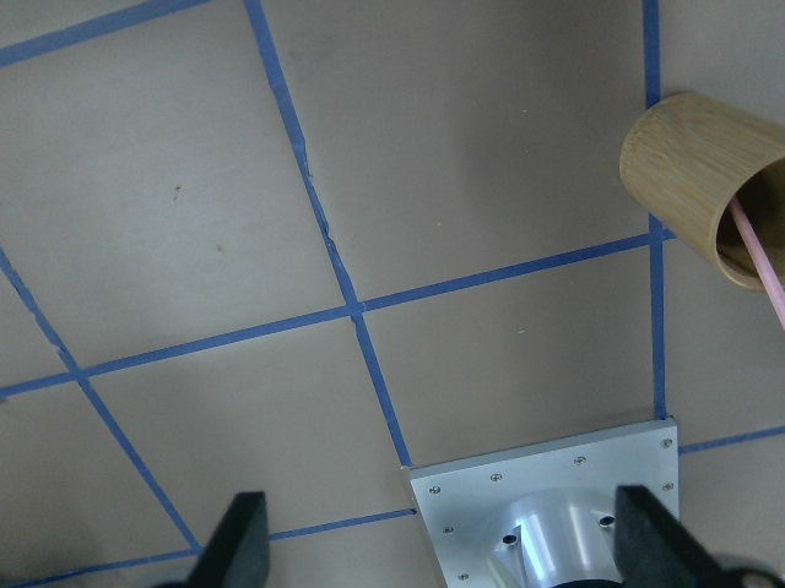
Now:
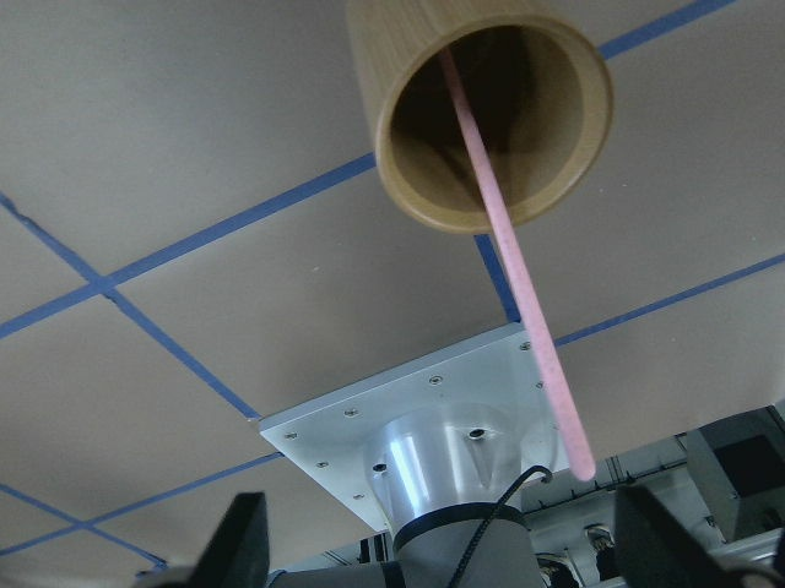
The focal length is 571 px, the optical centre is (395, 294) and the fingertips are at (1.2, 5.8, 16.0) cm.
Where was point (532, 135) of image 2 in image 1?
[780, 236]
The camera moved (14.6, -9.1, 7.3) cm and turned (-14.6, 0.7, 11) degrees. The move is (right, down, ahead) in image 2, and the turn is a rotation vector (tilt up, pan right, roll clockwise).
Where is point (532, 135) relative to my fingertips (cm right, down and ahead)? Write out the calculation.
In image 1: (780, 236)
Lens distortion: small
Corrected for the turn = (780, 236) rotated by (14.6, -0.7, -11) degrees = (766, 4)
Shift in x = 766 - 532 = 234 px
Pixels from centre = 766 - 395 = 371 px
Depth = (focal length × move right - pixels from centre × move ahead) / shift = (571 × 14.6 - 371 × 7.3) / 234 = (8336.6 - 2708.3) / 234 = 5628.3 / 234 = 24.1 cm
Right of the camera = (x - centre x) × depth / focal length = (532 - 395) × 24.1 / 571 = 5.8 cm
Down from the camera = (y - centre y) × depth / focal length = (135 - 294) × 24.1 / 571 = -6.7 cm
Offset = (right, down, depth) - fingertips = (5.8, -6.7, 24.1) - (1.2, 5.8, 16.0) = (4.6, -12.5, 8.1) cm
Between the fingers? no
